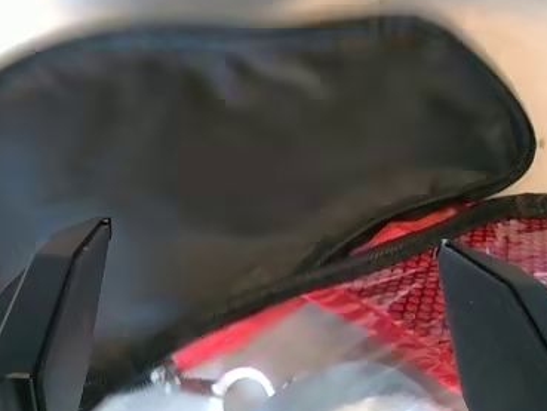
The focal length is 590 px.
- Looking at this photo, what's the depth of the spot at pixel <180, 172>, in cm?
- 27.6 cm
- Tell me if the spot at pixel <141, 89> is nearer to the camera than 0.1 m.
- no
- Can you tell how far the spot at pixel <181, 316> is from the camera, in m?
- 0.239 m
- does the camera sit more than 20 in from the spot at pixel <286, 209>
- no
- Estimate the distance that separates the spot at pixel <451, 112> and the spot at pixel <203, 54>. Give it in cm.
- 12.8 cm
